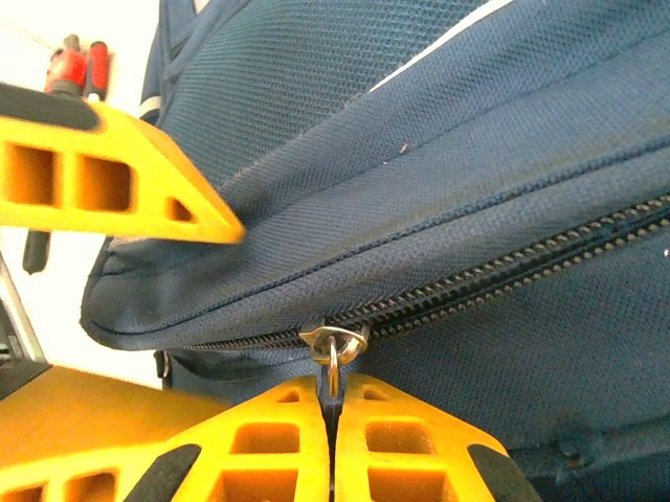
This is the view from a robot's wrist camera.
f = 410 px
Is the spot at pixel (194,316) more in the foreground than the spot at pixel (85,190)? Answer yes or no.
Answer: no
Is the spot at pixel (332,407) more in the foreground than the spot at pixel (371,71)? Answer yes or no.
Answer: yes
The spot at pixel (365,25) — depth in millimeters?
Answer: 99 mm
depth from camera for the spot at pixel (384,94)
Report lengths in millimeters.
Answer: 93 mm
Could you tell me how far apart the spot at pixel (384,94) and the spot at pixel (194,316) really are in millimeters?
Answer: 71 mm
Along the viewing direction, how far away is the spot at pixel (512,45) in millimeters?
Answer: 85 mm
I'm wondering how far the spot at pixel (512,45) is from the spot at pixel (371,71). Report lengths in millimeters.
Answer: 31 mm
